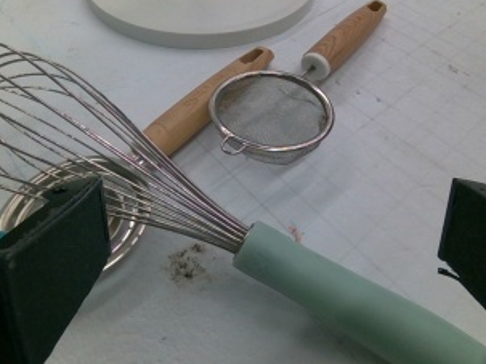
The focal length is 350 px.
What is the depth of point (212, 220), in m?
0.158
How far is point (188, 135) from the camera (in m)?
0.202
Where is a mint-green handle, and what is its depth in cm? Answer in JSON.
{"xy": [398, 329], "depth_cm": 13.3}
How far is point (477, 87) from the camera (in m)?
0.249
